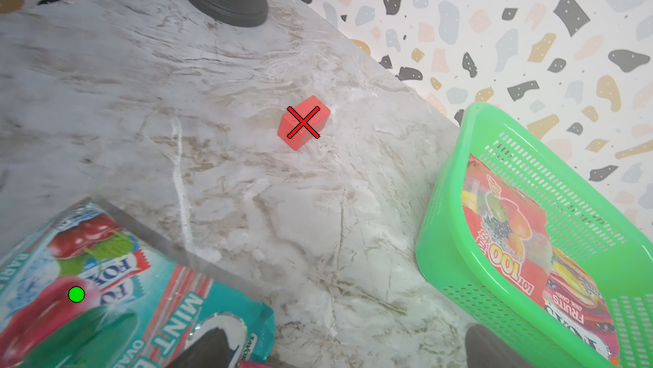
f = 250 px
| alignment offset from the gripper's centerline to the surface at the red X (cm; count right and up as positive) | [-4.5, 3.9] |
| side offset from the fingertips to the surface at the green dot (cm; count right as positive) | -14.4 |
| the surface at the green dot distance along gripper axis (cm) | 3.3 |
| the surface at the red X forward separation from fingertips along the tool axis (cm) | 20.2 |
